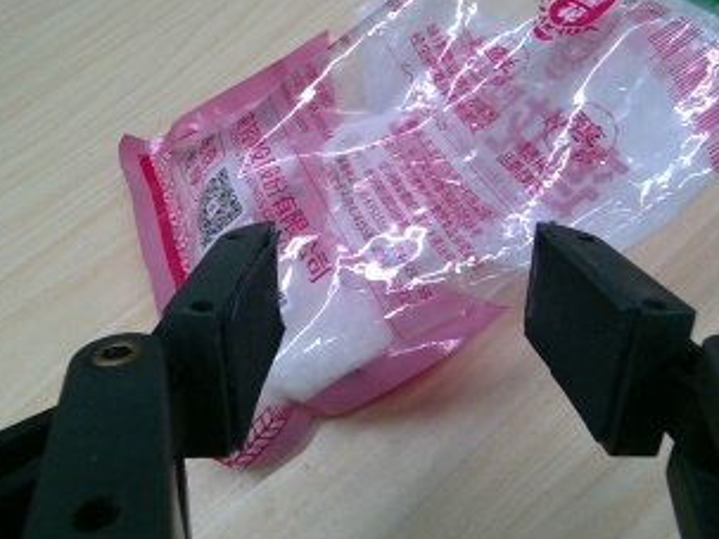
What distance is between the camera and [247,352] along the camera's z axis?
82 mm

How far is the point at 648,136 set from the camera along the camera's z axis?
0.139 meters

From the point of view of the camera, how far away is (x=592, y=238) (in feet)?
0.312

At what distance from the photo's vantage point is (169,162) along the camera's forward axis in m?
0.214

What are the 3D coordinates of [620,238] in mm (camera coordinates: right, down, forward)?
(67, -8, 130)

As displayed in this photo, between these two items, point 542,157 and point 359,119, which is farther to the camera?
point 359,119

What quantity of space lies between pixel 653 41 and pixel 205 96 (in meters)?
0.199

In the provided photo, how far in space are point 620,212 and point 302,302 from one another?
9.0 cm

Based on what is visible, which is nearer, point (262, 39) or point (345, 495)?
point (345, 495)

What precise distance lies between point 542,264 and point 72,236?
0.695 feet

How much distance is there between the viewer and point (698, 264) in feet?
0.515

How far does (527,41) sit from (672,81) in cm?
4.8

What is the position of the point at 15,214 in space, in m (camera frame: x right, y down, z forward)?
(-0.165, -0.026, 0.250)

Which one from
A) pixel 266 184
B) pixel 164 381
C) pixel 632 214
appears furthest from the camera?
pixel 266 184

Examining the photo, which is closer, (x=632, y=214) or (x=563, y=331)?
(x=563, y=331)

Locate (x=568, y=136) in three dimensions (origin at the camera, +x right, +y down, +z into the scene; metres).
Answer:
(0.060, -0.038, 0.146)

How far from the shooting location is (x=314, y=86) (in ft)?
0.596

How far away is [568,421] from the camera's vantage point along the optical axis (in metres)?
0.144

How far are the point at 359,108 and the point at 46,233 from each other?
16.0 centimetres

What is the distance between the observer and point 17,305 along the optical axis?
0.220 meters

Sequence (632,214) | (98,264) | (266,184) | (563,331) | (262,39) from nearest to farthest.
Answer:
(563,331), (632,214), (266,184), (98,264), (262,39)

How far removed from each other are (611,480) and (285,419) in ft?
0.299

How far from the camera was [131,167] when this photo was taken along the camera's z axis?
22.3 cm
